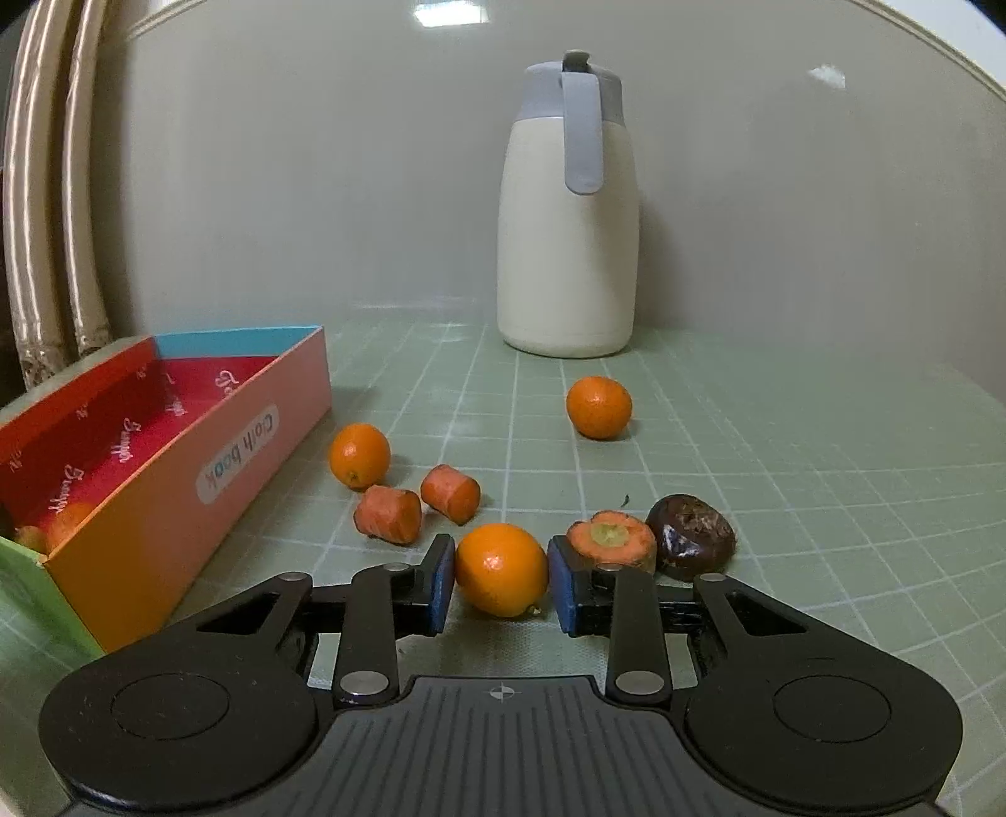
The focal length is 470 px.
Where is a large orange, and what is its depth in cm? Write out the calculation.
Pixel: (501, 569)
Opposite edges: (466, 535), (534, 602)
Apparent span = √((534 - 466)² + (602 - 535)²) = 95 px
True span ≈ 3.1 cm
Distance = focal length · true span / apparent span = 470 · 3.1 / 95 = 15.3 cm
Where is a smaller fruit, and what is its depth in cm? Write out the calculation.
Pixel: (361, 452)
Opposite edges: (337, 433), (382, 479)
Apparent span = √((382 - 337)² + (479 - 433)²) = 64 px
True span ≈ 3.2 cm
Distance = focal length · true span / apparent span = 470 · 3.2 / 64 = 23.5 cm
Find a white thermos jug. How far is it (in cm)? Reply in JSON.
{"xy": [567, 251], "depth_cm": 35.8}
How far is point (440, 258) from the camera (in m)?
0.519
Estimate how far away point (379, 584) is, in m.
0.088
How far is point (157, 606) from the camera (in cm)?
13.5
